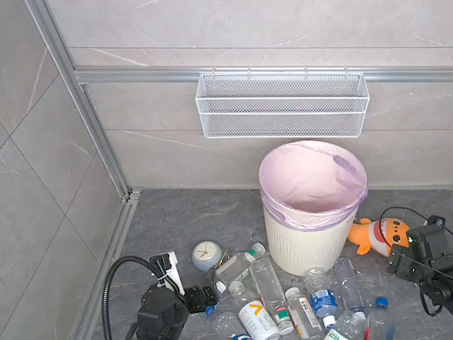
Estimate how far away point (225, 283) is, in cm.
94.7
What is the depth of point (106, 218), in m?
1.193
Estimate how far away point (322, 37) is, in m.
0.869
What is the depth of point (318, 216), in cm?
76.9
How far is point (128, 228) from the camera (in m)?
1.132
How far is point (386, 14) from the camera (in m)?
0.828
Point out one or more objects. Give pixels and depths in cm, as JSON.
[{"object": "cream ribbed waste bin", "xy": [292, 249], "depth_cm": 90.0}, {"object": "pink plastic bin liner", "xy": [306, 186], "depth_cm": 102.9}, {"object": "tall clear green-cap bottle", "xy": [263, 272], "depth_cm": 101.4}, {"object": "white wire mesh basket", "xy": [224, 110], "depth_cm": 95.2}]
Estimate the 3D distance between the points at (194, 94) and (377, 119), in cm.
53.7
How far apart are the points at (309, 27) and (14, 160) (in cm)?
72.7
